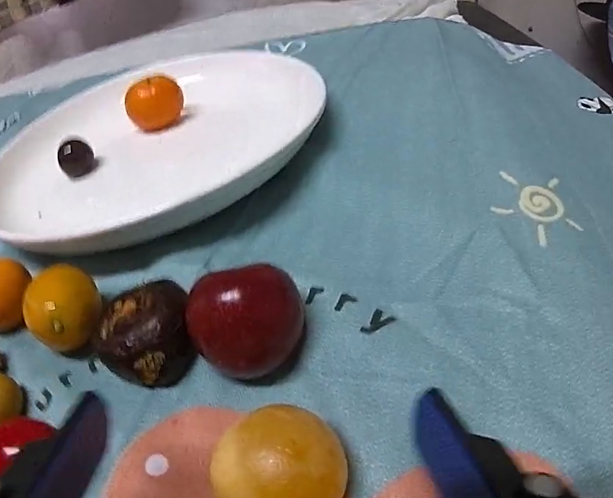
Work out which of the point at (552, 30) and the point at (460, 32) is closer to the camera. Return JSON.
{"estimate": "point at (460, 32)"}
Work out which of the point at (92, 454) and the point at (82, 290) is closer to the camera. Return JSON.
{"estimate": "point at (92, 454)"}
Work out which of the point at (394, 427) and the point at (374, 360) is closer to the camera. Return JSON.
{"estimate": "point at (394, 427)"}
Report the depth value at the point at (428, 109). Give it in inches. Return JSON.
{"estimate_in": 10.5}
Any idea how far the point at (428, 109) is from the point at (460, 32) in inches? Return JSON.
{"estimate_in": 7.0}
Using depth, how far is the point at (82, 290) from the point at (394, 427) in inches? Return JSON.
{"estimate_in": 5.4}
